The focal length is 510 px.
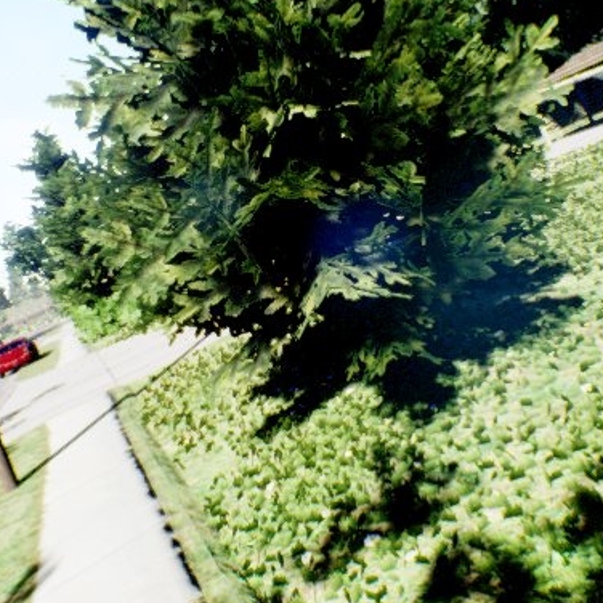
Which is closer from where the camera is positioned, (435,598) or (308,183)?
(435,598)

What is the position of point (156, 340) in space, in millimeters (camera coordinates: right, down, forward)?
(-4967, 1226, 17614)

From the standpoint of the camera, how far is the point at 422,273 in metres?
4.44

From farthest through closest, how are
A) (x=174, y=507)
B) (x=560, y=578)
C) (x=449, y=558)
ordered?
(x=174, y=507) → (x=449, y=558) → (x=560, y=578)

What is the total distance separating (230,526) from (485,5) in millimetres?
48586

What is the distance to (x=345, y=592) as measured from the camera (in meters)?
3.37

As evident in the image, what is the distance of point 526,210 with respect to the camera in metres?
4.00

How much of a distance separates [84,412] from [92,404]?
19.1 inches

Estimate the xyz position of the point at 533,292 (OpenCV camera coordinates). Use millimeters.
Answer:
(3150, -177, 7257)

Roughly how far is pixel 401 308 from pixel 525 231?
2680mm

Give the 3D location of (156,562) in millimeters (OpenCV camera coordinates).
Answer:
(-1169, 2021, 4401)

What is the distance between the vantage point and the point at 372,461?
4.69 meters

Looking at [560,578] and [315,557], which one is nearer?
[560,578]

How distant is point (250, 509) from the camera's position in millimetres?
4804

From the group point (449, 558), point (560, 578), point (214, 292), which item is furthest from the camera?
point (214, 292)

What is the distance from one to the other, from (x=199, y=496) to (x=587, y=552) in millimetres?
3523

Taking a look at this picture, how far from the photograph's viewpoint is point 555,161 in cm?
2181

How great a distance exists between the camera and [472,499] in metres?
3.74

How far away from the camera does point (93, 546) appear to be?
200 inches

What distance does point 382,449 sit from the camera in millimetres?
4826

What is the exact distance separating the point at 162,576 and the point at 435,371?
3.41 meters

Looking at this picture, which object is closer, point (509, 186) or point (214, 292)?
point (509, 186)

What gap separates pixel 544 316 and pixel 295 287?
3.22m
